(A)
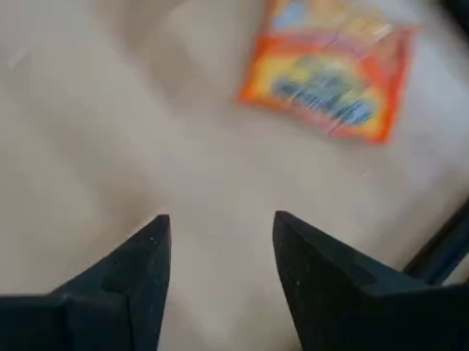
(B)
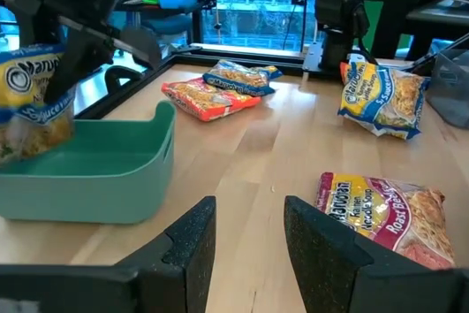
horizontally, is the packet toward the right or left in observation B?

Right.

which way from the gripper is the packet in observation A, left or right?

Right.

